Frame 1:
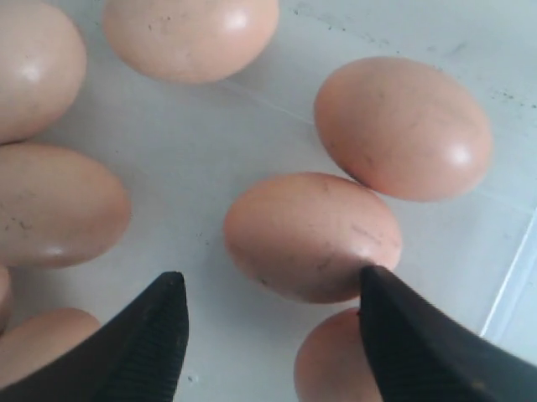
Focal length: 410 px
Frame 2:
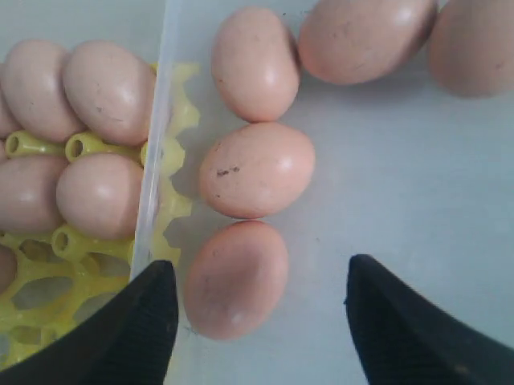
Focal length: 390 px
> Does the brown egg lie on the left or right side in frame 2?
left
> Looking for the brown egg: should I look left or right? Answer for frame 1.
right
